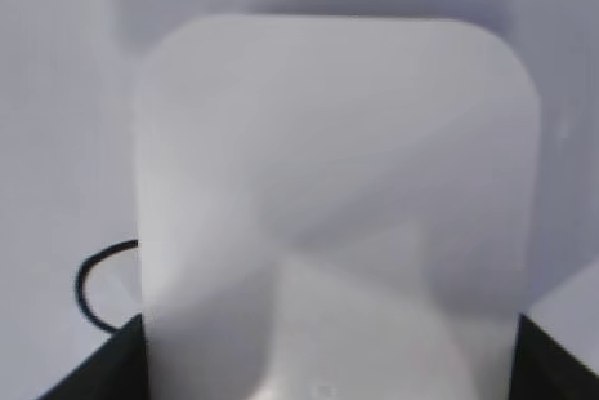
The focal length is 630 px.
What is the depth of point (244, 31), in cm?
9.4
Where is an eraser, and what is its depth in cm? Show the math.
Pixel: (334, 267)
Edge pixels: (142, 283), (521, 283)
Apparent size = 521 − 142 = 379 px
Physical size ≈ 6.2 cm
Distance = focal length × physical size ÷ apparent size = 630 × 6.2 ÷ 379 = 10.3 cm
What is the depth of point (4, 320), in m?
0.145
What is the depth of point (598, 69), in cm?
12.2
